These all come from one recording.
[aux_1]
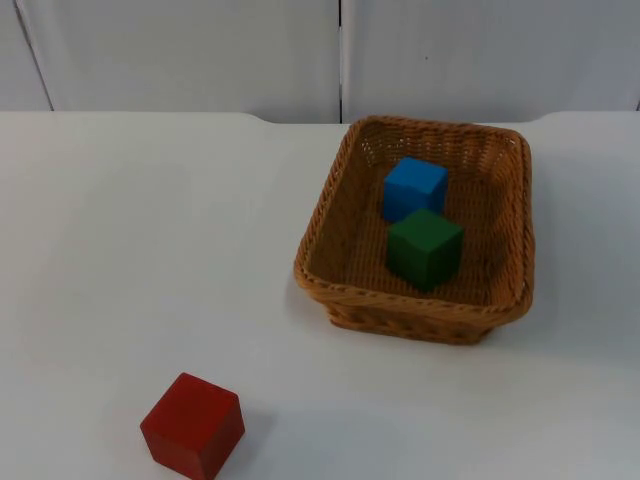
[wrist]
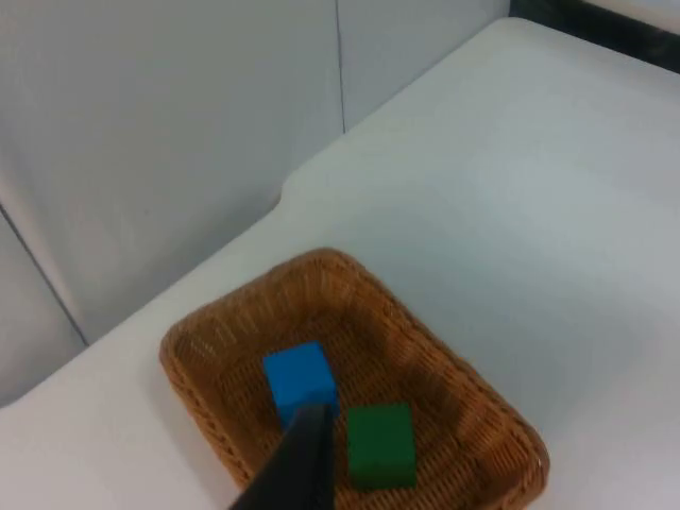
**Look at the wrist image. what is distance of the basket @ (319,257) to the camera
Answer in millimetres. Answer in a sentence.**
The camera depth at the basket @ (319,257) is 615 mm.

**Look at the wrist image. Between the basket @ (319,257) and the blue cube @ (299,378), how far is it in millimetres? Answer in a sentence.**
The vector from the blue cube @ (299,378) to the basket @ (319,257) has a length of 132 mm.

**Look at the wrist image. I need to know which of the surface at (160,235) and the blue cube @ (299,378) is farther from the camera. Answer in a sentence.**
Of the surface at (160,235) and the blue cube @ (299,378), the camera is farther from the surface at (160,235).

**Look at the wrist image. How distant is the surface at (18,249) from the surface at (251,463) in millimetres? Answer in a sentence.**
A straight line from the surface at (251,463) to the surface at (18,249) would be 271 mm long.

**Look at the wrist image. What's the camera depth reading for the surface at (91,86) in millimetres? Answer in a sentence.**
The estimated depth of the surface at (91,86) from the camera is 533 mm.

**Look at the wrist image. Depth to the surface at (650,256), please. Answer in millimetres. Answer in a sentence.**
Looking through the camera, the surface at (650,256) is about 680 mm away.

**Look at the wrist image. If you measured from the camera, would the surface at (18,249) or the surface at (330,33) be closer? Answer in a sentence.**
Between the surface at (18,249) and the surface at (330,33), the one that comes first in depth is the surface at (18,249).

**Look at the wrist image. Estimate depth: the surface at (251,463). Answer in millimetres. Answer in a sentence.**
The distance between the lens and the surface at (251,463) is 489 mm.

